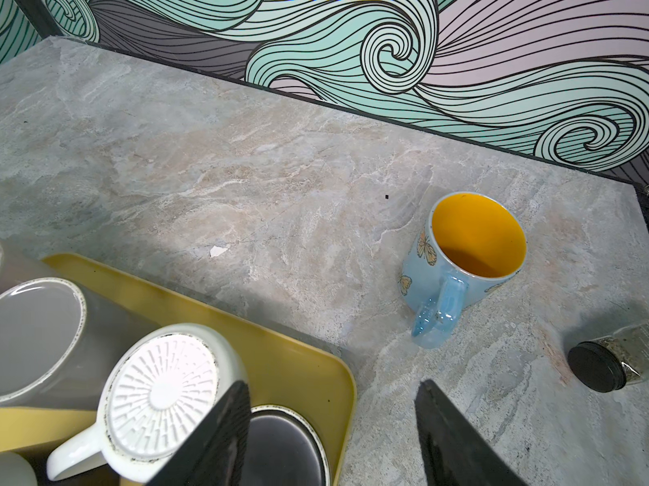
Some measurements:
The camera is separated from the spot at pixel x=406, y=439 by 10.1 inches.
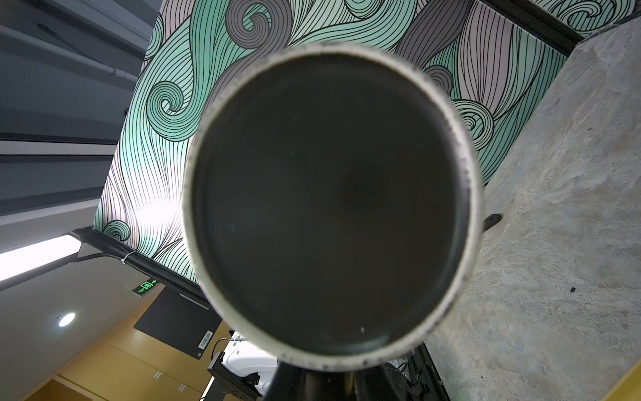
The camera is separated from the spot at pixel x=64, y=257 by 22.7 inches.
